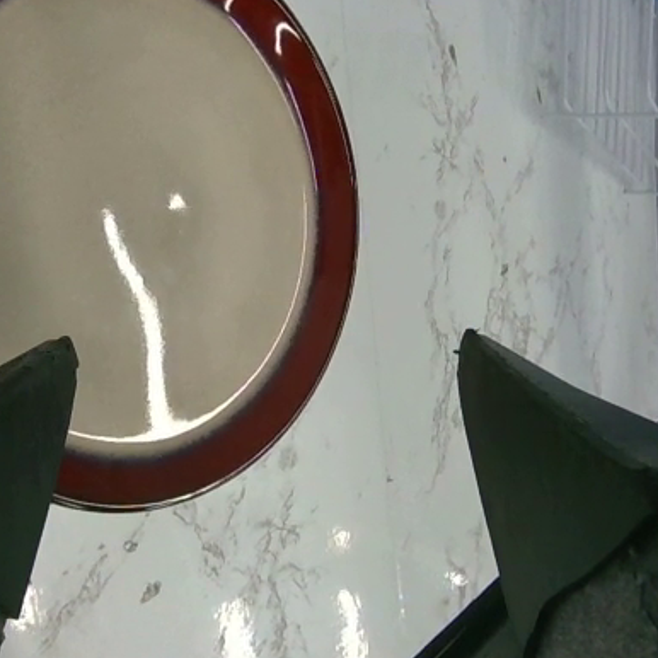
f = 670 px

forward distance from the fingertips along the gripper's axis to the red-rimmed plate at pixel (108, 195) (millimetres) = 89
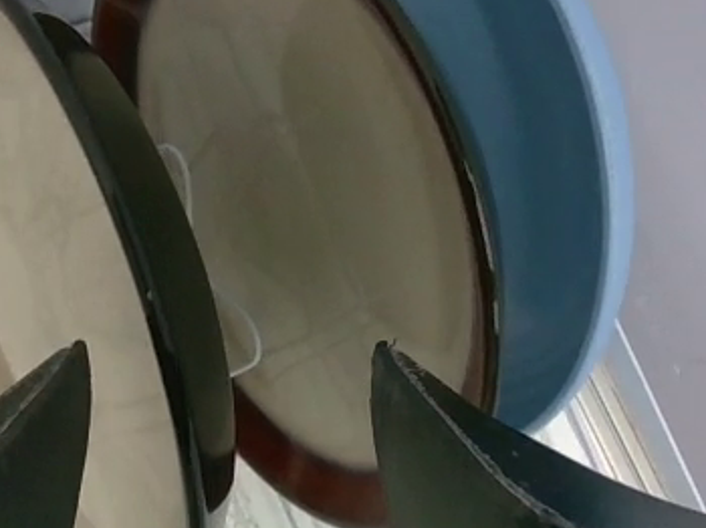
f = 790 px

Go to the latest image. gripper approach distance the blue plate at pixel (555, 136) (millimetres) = 64
